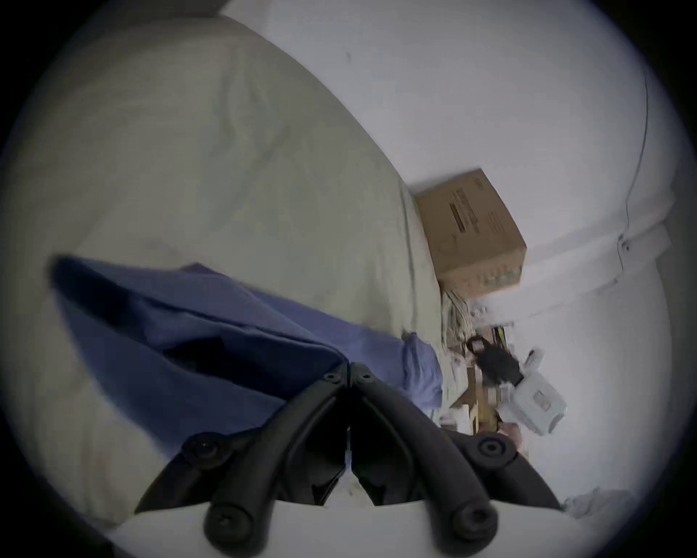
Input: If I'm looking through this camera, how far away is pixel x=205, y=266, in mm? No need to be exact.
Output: around 140mm
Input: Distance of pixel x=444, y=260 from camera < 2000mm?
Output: yep
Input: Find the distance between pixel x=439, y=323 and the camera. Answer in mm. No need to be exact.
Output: around 760mm
